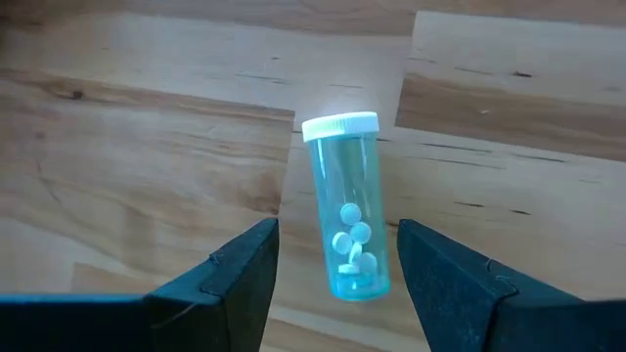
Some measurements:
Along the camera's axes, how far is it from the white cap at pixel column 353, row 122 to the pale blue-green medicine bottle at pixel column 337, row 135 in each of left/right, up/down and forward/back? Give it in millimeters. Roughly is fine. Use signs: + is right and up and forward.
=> -5, -4, +2
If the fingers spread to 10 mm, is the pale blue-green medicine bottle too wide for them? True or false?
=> True
